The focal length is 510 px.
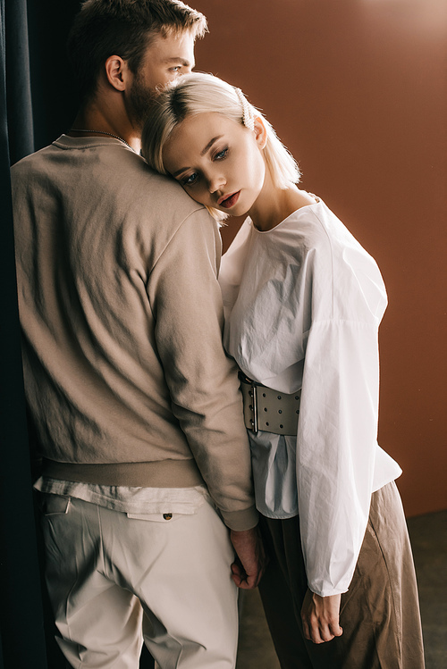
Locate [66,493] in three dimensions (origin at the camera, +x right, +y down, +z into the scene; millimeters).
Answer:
(-287, 291, 938)

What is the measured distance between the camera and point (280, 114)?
1.95 metres

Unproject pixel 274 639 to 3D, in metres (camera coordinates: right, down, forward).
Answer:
(0.12, 0.69, 1.16)

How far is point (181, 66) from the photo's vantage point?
3.19 ft

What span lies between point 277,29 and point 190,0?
0.33 meters

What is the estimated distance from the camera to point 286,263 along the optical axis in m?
0.87

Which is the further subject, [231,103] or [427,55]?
[427,55]

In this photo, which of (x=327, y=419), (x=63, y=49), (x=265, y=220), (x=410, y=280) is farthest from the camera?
(x=410, y=280)

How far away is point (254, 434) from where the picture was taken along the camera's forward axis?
973 mm

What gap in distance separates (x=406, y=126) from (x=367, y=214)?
38 cm

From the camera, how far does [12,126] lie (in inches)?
50.5

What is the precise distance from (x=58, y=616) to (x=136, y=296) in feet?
2.09

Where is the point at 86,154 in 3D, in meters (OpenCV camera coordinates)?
(-0.24, -0.31, 0.89)

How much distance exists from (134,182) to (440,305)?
178cm

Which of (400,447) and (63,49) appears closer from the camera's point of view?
(63,49)

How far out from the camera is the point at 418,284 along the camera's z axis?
2.21 metres

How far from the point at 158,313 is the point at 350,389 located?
0.33 metres

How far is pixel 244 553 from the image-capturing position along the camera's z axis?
0.99 meters

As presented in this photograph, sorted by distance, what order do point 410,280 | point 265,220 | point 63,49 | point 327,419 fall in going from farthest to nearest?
point 410,280 > point 63,49 > point 265,220 > point 327,419

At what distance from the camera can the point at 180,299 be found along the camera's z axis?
2.72ft

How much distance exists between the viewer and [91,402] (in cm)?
90

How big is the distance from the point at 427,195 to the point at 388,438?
1057 millimetres
